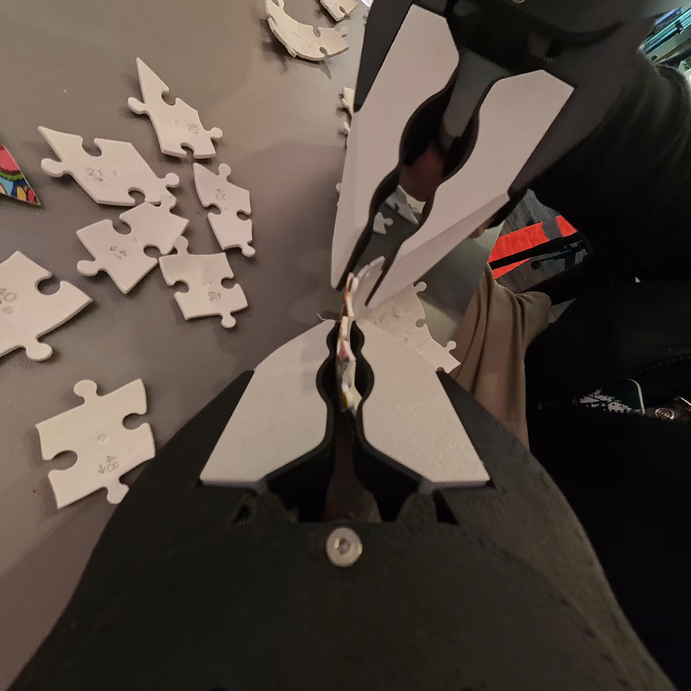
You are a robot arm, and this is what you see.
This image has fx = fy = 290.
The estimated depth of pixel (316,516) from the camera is 5 inches.
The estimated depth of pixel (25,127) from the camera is 4 inches.
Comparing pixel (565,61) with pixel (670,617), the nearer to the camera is pixel (565,61).
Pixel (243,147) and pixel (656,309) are 13 inches apart.
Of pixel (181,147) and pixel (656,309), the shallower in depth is pixel (181,147).
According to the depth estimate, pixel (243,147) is 6 inches from the camera.
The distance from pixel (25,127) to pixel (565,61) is 7 inches.
